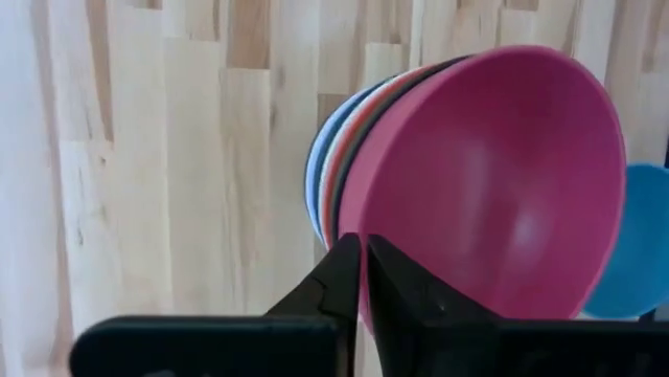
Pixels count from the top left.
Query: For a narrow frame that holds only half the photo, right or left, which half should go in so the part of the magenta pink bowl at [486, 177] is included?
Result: right
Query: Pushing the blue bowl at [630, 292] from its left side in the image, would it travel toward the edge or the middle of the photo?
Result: the edge
